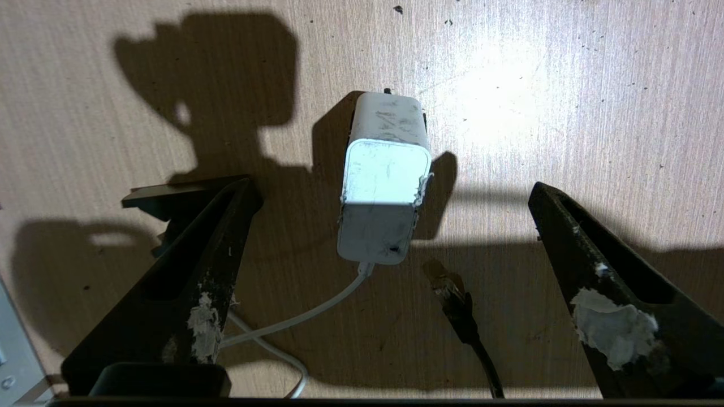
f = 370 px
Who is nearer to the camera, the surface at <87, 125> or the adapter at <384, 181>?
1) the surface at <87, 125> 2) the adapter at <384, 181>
2)
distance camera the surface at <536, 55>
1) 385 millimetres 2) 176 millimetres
2)
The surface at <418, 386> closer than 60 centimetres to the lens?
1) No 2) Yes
2)
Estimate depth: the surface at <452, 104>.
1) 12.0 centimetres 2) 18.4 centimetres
2)
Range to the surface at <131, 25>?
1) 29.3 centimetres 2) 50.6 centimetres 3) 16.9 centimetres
3)
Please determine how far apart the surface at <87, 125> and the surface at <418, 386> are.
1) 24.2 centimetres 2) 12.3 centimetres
1)
